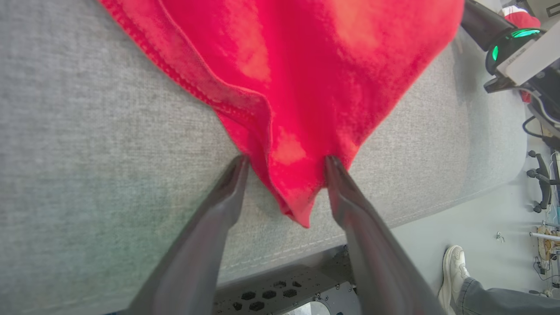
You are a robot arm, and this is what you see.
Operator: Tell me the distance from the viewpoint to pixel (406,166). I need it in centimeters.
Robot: 16.1cm
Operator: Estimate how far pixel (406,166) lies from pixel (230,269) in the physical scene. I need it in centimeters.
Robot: 14.1cm
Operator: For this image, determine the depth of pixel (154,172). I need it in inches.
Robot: 3.1in
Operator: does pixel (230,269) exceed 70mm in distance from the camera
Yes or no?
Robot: yes
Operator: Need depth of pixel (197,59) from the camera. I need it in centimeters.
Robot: 8.0cm
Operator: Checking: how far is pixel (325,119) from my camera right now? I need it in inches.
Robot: 4.2in
